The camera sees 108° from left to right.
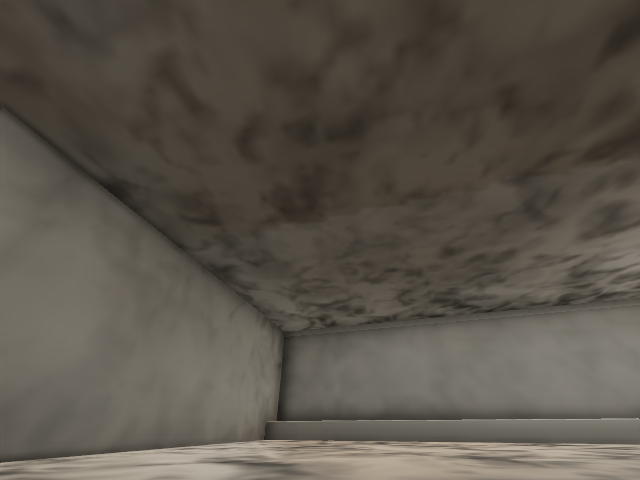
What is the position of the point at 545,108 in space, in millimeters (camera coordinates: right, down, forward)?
(108, -63, 111)

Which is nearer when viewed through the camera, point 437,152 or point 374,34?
point 374,34

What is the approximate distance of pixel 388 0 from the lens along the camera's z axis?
83 millimetres

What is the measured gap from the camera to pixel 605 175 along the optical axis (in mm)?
141

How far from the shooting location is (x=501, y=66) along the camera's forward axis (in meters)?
0.098

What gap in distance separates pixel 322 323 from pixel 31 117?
0.326 m

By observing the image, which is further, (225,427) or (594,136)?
(225,427)

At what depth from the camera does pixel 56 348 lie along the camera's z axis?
11.4cm

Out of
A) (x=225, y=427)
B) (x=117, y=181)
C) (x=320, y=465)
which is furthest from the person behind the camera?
(x=225, y=427)

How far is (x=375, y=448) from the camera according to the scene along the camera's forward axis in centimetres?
15.6

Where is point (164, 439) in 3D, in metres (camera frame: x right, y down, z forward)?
(-0.105, 0.135, 0.157)

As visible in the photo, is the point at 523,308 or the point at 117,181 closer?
the point at 117,181

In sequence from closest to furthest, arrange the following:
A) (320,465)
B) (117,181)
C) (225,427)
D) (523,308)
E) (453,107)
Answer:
(320,465), (453,107), (117,181), (225,427), (523,308)

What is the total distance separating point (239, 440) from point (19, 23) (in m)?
0.313

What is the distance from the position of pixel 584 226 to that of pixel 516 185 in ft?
0.283

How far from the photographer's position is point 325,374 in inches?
12.45

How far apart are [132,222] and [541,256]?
334 millimetres

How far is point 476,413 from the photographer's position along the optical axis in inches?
9.92

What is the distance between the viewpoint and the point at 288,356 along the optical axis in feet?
1.131

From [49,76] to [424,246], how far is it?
240 mm

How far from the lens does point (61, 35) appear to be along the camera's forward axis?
91 mm

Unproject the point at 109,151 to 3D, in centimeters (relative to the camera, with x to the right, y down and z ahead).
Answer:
(-11.7, -4.9, 12.9)

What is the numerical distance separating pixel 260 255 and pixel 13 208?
0.136 meters
